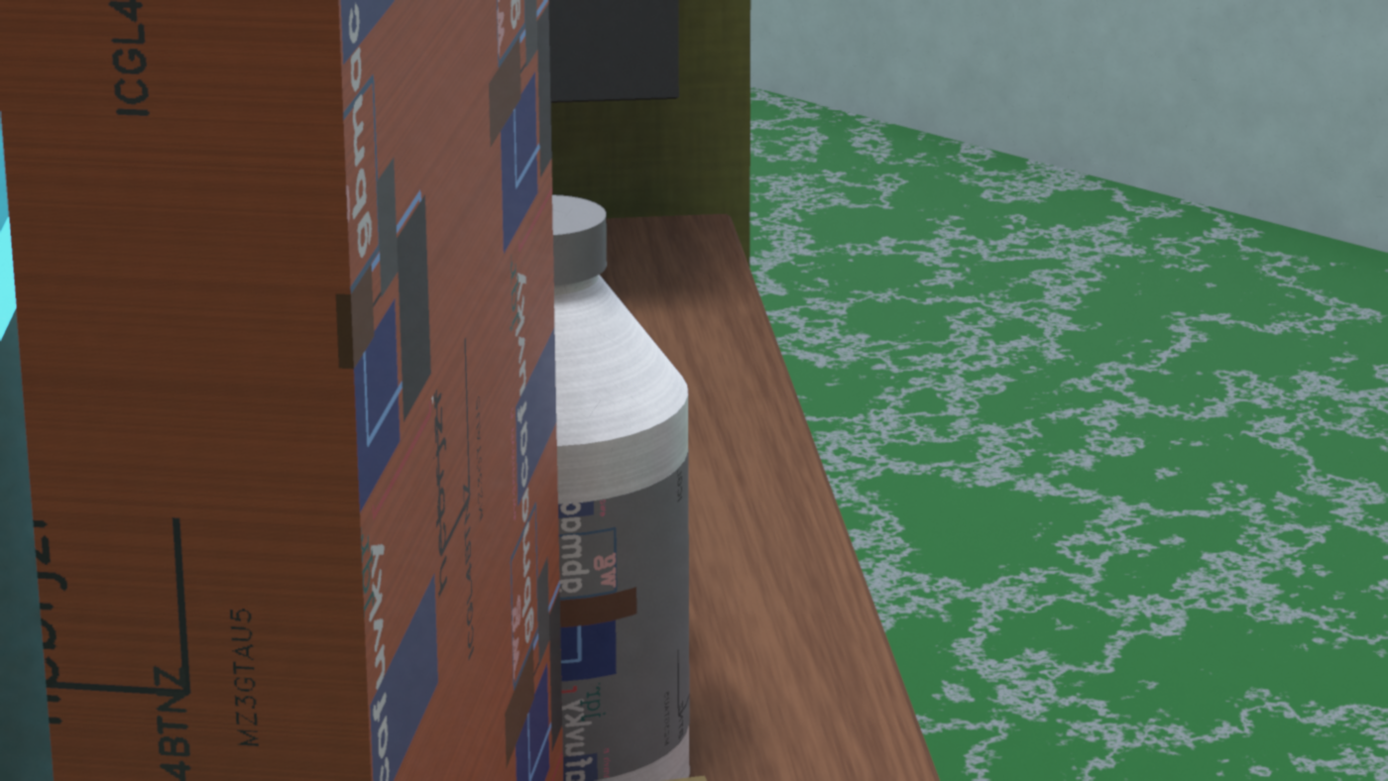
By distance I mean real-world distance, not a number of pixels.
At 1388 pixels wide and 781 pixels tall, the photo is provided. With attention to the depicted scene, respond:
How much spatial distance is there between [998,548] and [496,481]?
2.265 m

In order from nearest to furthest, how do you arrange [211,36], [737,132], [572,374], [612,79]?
[211,36]
[572,374]
[612,79]
[737,132]

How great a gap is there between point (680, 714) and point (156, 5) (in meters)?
0.351

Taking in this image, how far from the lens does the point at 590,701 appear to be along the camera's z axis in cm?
87.2

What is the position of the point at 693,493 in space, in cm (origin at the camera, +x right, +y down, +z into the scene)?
(0.0, 3.2, 108.5)

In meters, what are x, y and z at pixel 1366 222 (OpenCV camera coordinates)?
(0.704, -0.176, 3.688)

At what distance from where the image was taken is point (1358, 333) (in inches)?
136.29

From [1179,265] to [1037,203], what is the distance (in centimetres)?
23.6

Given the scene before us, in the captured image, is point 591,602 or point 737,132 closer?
point 591,602

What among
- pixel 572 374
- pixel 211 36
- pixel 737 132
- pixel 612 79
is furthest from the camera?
pixel 737 132

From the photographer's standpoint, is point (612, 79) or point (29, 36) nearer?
point (29, 36)

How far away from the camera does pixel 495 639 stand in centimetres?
75.8

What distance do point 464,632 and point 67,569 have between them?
0.112m

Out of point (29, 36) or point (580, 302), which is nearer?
point (29, 36)

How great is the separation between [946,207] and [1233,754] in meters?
1.272

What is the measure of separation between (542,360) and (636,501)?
71mm

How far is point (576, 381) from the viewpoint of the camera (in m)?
0.850

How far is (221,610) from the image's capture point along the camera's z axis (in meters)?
0.631

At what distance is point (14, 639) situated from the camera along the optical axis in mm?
748

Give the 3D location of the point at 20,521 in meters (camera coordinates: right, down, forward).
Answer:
(-0.145, 0.028, 0.756)

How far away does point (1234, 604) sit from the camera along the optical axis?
2.888 meters

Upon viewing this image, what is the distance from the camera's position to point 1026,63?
393.8 centimetres

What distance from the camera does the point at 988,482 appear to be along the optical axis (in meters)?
3.123
